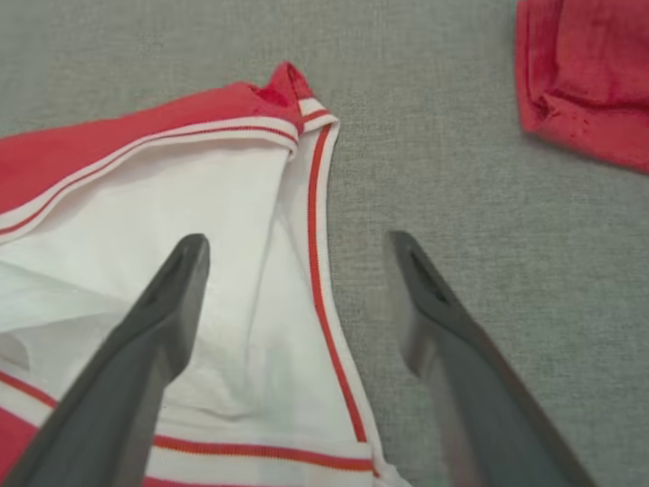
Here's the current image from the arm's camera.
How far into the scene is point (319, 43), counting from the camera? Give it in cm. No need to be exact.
~23 cm
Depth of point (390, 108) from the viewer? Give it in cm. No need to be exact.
~21 cm
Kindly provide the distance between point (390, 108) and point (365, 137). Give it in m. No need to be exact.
~0.02 m
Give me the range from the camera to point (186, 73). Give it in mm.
~223 mm
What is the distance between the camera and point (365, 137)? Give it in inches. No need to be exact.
~8 in
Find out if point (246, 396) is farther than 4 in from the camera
yes
